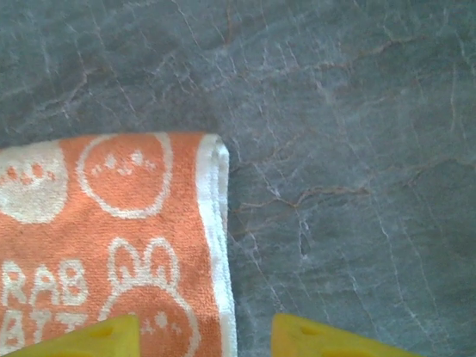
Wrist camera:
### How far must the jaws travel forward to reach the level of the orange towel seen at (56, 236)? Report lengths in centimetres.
7.3 centimetres

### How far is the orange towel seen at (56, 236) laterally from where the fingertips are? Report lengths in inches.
left by 2.9 inches

